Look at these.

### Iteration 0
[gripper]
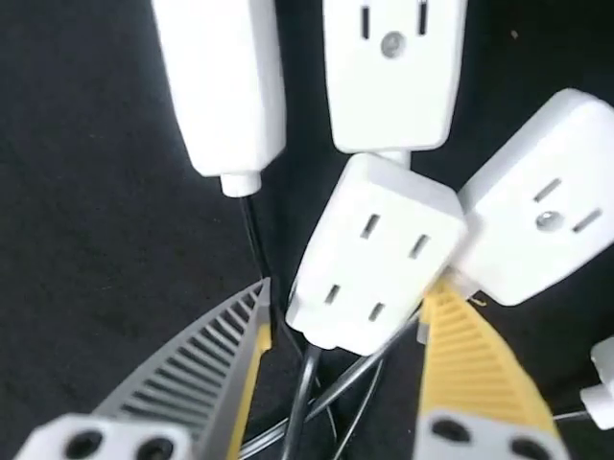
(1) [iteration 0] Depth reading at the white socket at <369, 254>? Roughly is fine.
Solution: About 10 cm

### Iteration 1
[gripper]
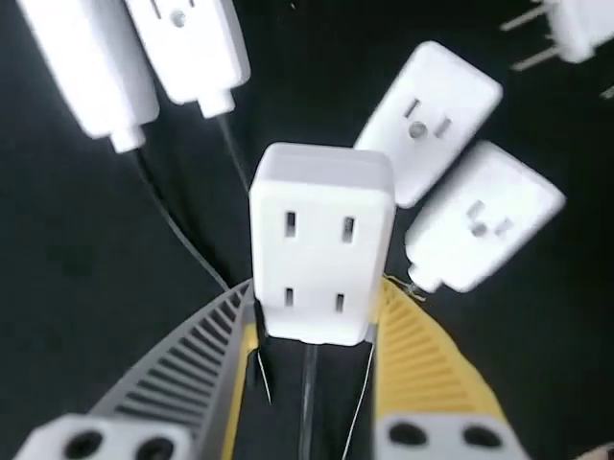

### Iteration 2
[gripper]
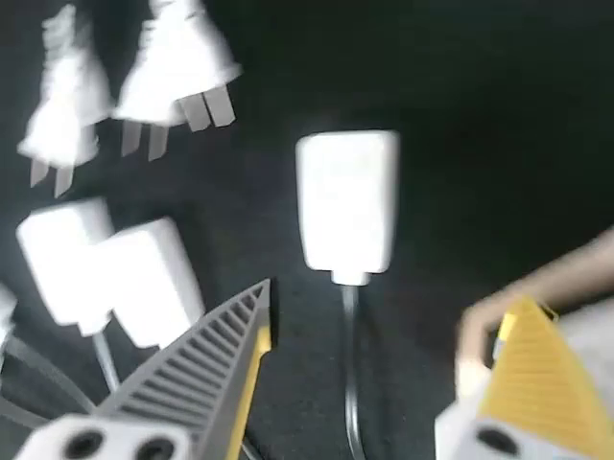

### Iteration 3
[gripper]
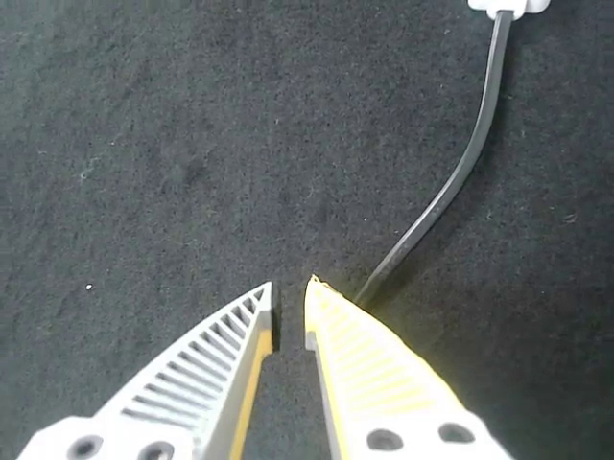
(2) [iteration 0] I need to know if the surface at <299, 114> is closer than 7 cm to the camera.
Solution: No

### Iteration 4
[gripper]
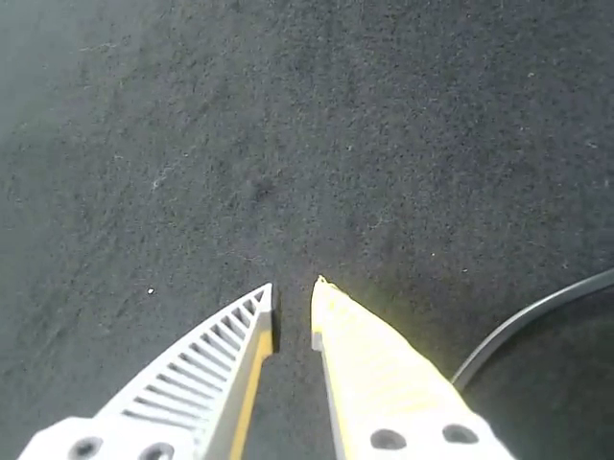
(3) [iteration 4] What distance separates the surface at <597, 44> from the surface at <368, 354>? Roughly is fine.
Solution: About 15 cm
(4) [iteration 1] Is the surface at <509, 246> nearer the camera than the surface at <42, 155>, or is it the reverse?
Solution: The surface at <509, 246>
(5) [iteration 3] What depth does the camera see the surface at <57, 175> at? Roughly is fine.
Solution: About 20 cm
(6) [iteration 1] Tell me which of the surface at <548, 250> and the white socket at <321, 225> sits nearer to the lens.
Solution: The white socket at <321, 225>
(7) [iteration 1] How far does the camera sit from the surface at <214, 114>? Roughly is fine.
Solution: About 16 cm
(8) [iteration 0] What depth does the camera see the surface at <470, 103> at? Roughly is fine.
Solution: About 11 cm
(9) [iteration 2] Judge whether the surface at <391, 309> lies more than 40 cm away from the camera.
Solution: No
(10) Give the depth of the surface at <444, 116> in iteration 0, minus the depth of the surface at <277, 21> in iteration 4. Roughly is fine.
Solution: -12 cm
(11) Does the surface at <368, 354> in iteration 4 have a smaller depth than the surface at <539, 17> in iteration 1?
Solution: Yes
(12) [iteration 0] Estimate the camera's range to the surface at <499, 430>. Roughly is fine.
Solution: About 7 cm
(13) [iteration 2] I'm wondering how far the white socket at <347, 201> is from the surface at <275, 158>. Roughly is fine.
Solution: About 4 cm
